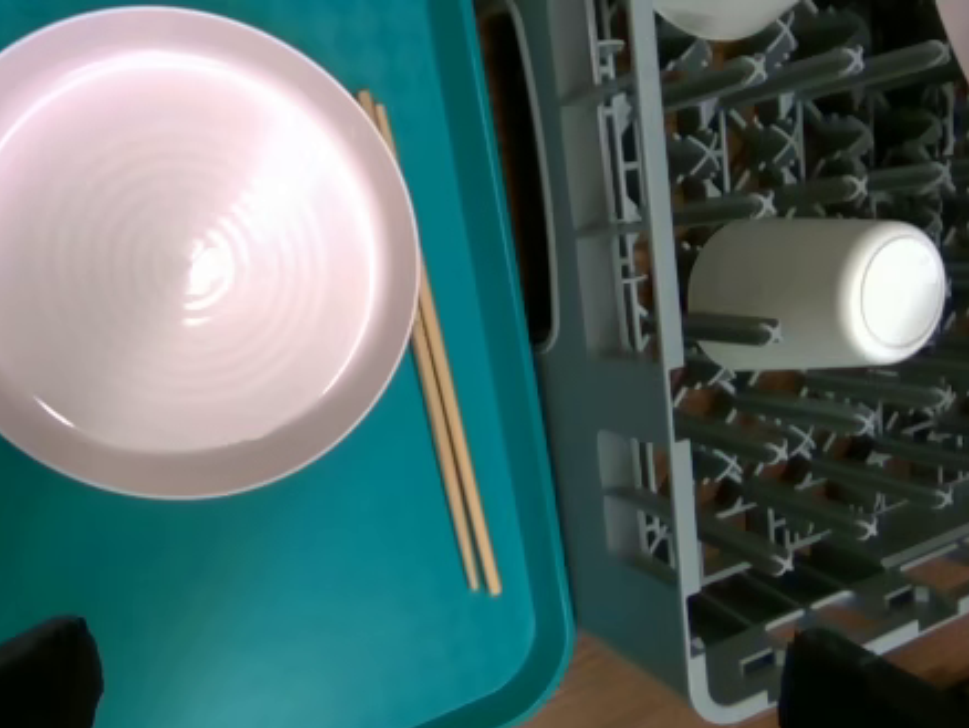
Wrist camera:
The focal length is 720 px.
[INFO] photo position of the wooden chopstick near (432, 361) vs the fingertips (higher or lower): higher
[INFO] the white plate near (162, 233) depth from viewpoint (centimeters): 28.7
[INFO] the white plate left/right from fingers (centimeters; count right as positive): -11.2
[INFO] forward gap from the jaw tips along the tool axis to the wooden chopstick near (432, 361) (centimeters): 24.0
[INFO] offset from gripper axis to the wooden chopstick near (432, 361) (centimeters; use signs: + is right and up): -0.5, -5.9
